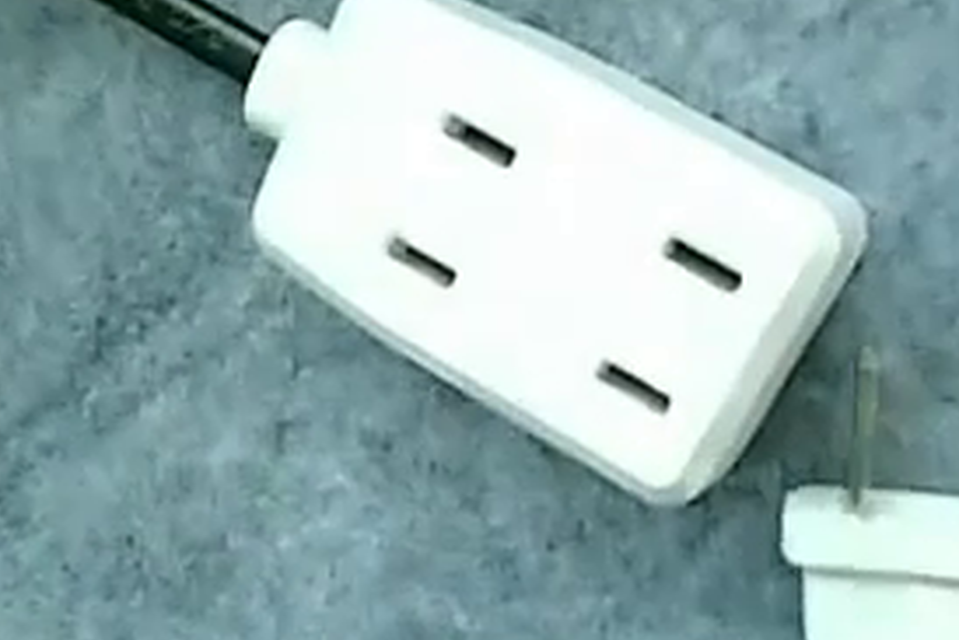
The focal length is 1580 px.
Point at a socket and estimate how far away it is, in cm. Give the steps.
Location: (568, 281)
Endpoints: (262, 57), (788, 372)
Span in pixels = sqrt((788 - 262)^2 + (372 - 57)^2) = 613 px
True span: about 5.7 cm
Depth = focal length * true span / span in pixels = 1580 * 5.7 / 613 = 14.7 cm
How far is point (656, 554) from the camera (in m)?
0.161
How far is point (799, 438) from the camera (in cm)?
15.3
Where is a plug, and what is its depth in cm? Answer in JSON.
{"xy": [925, 620], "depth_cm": 14.3}
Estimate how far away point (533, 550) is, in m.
0.166
